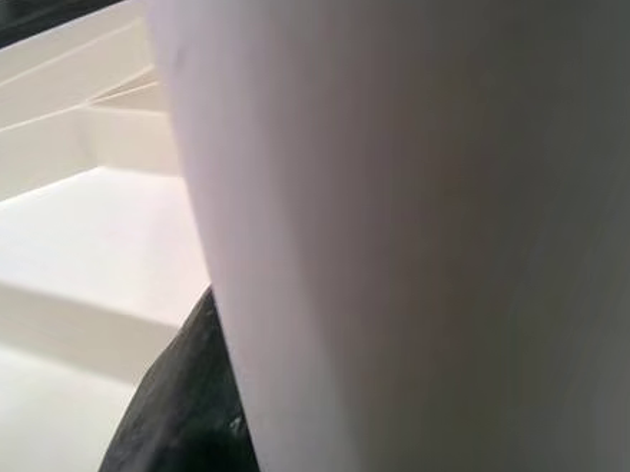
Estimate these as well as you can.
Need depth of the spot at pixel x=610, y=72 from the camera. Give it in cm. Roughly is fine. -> ~4 cm
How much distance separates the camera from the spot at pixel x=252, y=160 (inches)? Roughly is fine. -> ~2 in
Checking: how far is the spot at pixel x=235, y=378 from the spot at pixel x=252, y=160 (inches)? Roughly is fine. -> ~1 in
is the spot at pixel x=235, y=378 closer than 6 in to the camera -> yes
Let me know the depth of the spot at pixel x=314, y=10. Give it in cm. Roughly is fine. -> ~4 cm
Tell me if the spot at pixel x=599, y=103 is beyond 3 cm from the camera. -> yes
